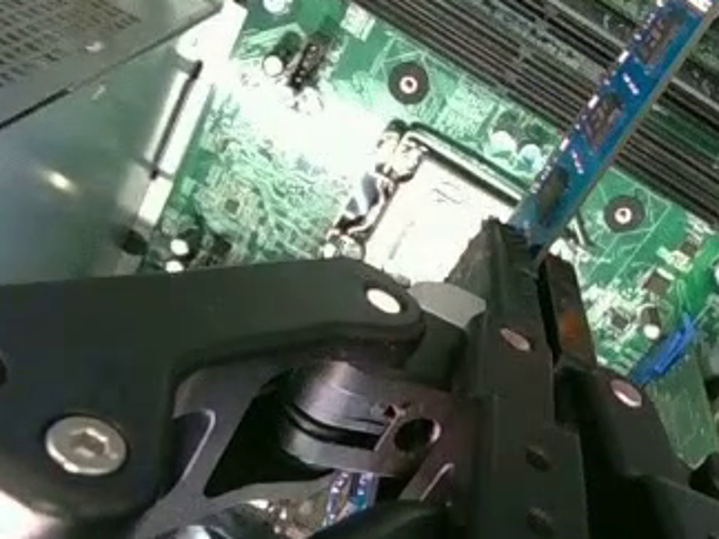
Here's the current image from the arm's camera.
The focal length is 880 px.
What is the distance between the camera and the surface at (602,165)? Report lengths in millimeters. 160 millimeters
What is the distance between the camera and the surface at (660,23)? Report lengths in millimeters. 154 millimeters
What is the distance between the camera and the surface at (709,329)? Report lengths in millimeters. 273 millimeters
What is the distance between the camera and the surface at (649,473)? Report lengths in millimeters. 106 millimeters
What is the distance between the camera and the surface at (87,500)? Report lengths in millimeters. 70 millimeters
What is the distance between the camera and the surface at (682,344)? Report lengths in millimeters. 262 millimeters
